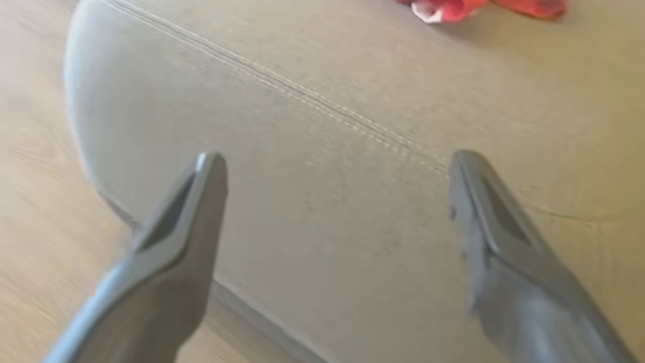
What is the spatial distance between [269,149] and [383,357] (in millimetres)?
182

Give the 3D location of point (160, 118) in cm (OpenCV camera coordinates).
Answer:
(-14.1, -5.6, 50.9)

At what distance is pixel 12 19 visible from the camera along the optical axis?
111.7 centimetres

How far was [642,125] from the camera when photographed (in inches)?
16.12

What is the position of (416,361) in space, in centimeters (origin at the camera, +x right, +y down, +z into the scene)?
(6.9, 13.0, 43.9)

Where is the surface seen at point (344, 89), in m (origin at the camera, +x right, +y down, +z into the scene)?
(0.016, -0.067, 0.415)

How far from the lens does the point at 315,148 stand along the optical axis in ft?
1.378

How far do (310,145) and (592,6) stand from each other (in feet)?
1.034

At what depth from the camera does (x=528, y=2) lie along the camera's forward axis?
484mm

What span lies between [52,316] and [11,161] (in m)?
0.279

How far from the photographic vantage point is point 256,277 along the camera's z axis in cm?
52.4

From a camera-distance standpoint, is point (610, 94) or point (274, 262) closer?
point (610, 94)

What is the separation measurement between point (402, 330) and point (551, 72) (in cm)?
22.3

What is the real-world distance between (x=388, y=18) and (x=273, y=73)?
0.357 ft

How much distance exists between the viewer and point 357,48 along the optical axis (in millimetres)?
436

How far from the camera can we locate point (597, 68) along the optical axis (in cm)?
44.0

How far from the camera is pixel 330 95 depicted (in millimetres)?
415

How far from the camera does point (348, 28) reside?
0.454 metres

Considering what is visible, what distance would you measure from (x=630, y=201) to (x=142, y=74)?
1.305 feet
